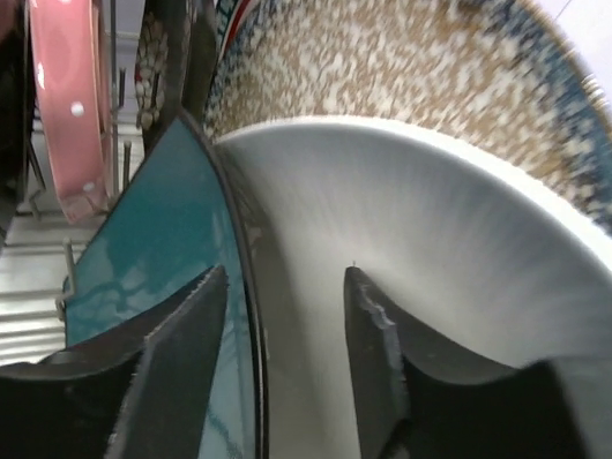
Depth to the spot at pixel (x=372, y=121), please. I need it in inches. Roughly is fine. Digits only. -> 4
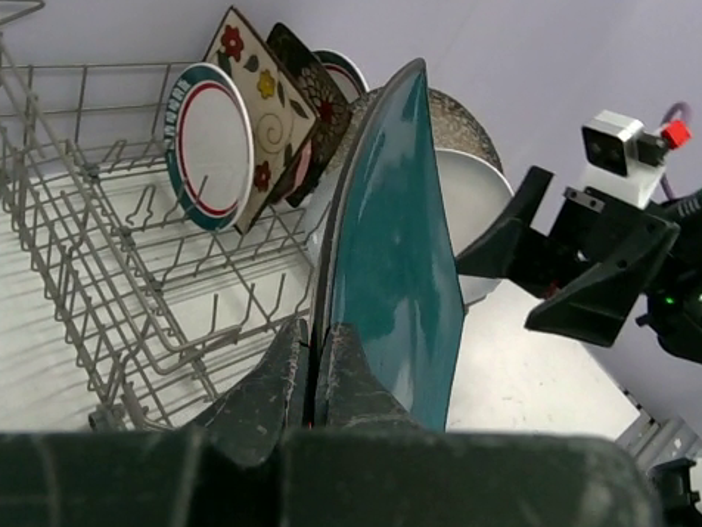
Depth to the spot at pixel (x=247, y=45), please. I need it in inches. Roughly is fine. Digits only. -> 28
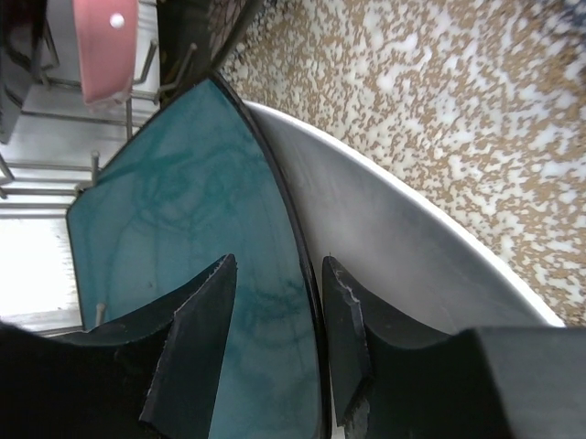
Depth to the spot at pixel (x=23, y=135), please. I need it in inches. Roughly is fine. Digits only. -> 11
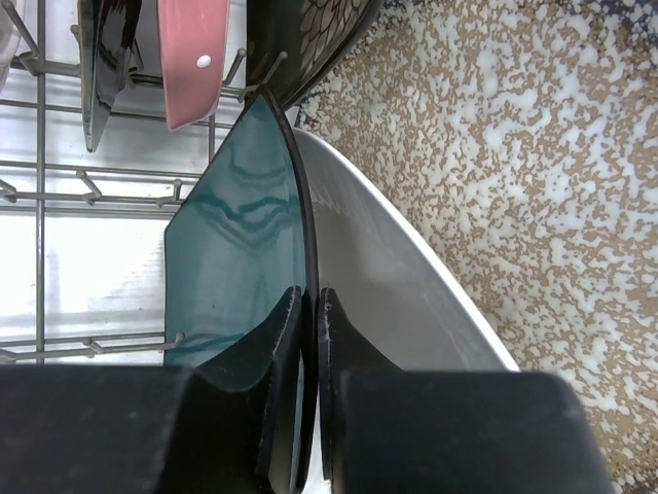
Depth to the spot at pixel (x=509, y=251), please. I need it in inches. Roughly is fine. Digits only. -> 7
